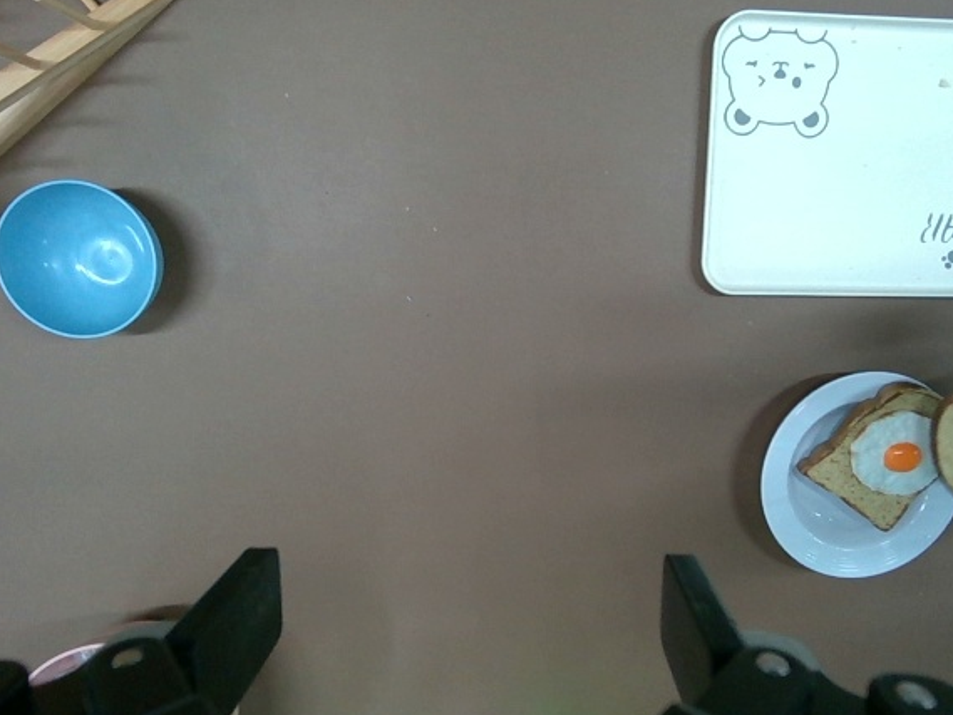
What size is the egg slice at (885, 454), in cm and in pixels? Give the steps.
True span: about 7.2 cm
Edge pixels: (851, 458), (932, 450)
Span in the image = sqrt((932 - 851)^2 + (458 - 450)^2) = 81 px
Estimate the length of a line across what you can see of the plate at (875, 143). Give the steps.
True span: about 26.7 cm
Edge pixels: (873, 294), (877, 18)
Span in the image = sqrt((877 - 873)^2 + (294 - 18)^2) = 276 px
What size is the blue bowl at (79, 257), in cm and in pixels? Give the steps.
True span: about 13.3 cm
Edge pixels: (21, 313), (129, 205)
Span in the image = sqrt((129 - 21)^2 + (313 - 205)^2) = 153 px
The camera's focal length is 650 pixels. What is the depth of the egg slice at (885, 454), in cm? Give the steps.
Depth = focal length * true span / span in the image = 650 * 7.2 / 81 = 57.8 cm
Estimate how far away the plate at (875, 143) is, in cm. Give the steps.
Depth = focal length * true span / span in the image = 650 * 26.7 / 276 = 62.9 cm
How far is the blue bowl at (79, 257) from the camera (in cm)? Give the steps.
Depth = focal length * true span / span in the image = 650 * 13.3 / 153 = 56.5 cm
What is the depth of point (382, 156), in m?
0.61
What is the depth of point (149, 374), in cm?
62.1
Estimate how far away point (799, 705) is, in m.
0.10
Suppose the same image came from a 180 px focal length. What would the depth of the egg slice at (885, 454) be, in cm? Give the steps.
Depth = focal length * true span / span in the image = 180 * 7.2 / 81 = 16.0 cm
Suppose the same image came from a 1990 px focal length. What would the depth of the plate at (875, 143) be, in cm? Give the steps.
Depth = focal length * true span / span in the image = 1990 * 26.7 / 276 = 192.5 cm
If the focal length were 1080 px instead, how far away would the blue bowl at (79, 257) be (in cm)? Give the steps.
Depth = focal length * true span / span in the image = 1080 * 13.3 / 153 = 93.9 cm
